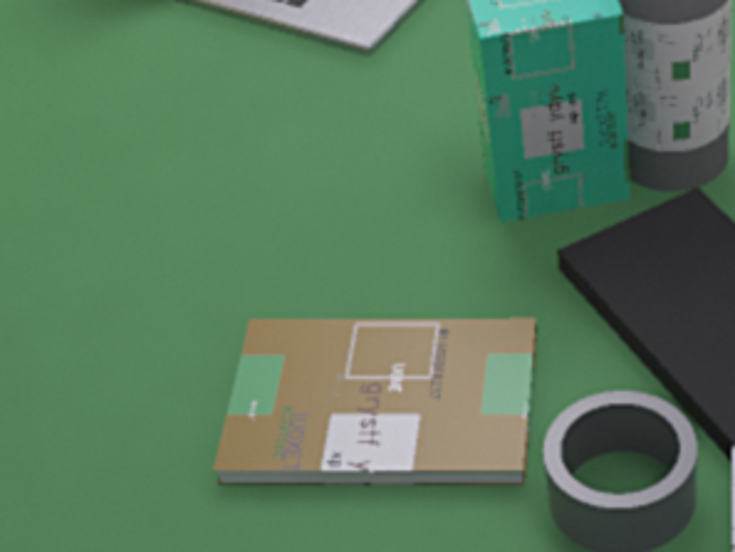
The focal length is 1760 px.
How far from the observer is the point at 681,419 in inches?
43.44

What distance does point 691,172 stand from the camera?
1320 millimetres

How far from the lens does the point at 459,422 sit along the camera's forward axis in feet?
3.843

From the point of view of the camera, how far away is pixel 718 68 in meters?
1.268

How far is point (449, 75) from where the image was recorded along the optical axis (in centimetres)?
147.2

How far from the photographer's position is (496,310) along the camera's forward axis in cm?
126.5

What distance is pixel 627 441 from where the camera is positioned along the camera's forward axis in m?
1.146

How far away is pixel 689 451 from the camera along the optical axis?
1.083m

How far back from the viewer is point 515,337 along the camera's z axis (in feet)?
4.004
